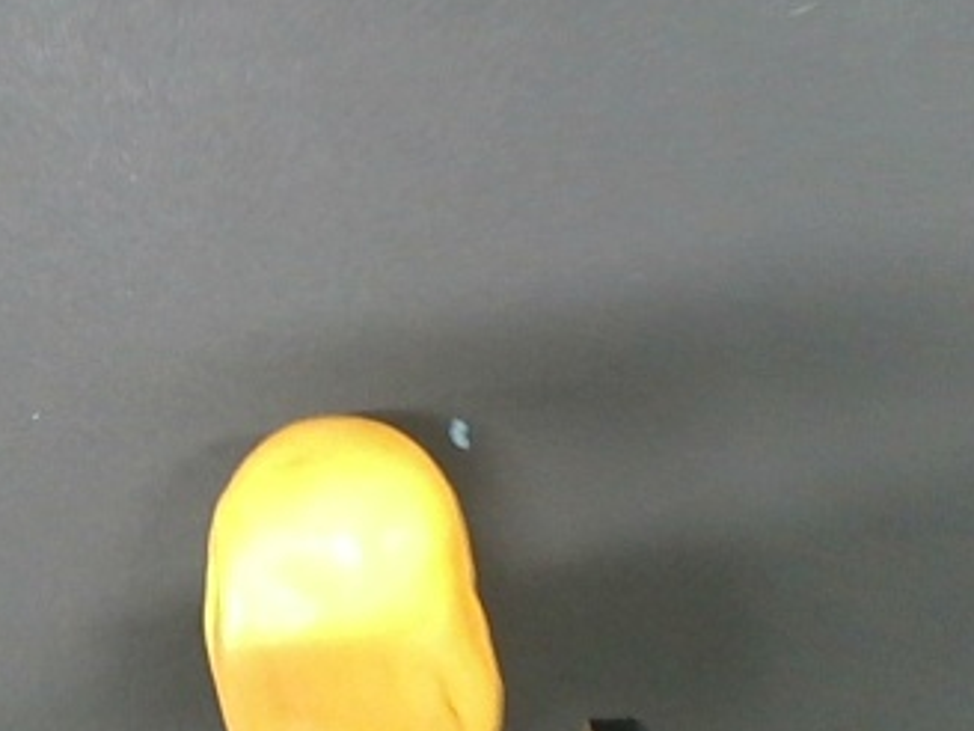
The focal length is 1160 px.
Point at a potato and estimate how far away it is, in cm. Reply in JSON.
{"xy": [351, 628], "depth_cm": 22.1}
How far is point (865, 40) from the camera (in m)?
0.251
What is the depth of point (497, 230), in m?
0.258
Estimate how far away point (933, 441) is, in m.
0.263
